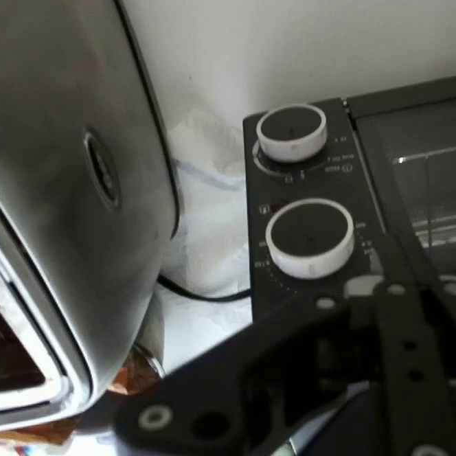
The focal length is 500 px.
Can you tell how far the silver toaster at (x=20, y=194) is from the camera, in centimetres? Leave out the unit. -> 20
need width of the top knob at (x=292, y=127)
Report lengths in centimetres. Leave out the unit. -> 4
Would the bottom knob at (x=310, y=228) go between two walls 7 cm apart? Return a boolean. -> true
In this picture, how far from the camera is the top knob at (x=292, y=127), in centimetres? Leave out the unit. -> 30
